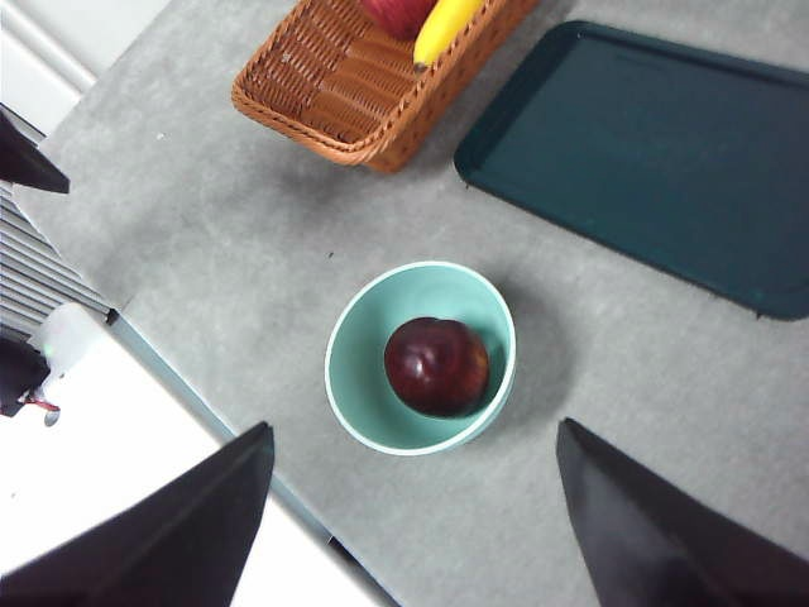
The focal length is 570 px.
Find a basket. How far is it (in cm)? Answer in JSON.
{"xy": [330, 81], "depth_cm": 53.5}
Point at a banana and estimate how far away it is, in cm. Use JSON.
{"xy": [445, 30], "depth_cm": 44.2}
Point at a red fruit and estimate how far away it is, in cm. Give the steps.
Position in the image: (436, 359)
Endpoints: (386, 366), (488, 366)
Size in the image = 488 − 386 = 102 px
True size ≈ 6.0 cm
Distance from the camera = focal length × true size ÷ size in the image = 570 × 6.0 ÷ 102 = 33.5 cm
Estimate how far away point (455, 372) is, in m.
0.315
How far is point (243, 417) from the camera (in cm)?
42.2
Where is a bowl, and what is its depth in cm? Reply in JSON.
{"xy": [443, 290], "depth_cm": 36.9}
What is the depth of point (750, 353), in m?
0.315
